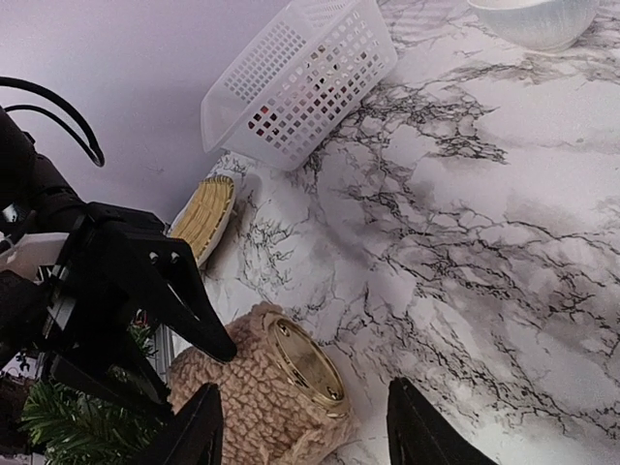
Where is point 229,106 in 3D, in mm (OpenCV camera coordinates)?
(-124, -212, 538)

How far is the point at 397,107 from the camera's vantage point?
316 millimetres

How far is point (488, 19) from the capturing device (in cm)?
19.2

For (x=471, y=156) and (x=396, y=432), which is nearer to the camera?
(x=396, y=432)

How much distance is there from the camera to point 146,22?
1.744 feet

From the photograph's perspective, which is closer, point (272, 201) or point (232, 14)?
point (272, 201)

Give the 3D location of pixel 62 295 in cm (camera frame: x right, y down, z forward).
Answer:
(-12.3, 3.4, 14.0)

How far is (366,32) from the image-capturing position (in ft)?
0.990

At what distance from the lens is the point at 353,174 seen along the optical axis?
12.44 inches

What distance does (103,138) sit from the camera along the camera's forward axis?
2.006ft

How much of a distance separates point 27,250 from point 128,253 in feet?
0.224

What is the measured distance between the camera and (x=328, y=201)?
12.70 inches

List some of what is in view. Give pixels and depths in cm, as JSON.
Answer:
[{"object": "white round bowl", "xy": [533, 19], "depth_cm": 15.9}]

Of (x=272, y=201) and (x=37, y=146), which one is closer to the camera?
(x=272, y=201)

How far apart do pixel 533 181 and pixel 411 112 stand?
15.1cm

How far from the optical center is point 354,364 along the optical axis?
0.210m

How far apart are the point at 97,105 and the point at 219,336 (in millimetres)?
648

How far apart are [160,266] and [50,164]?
12.5cm
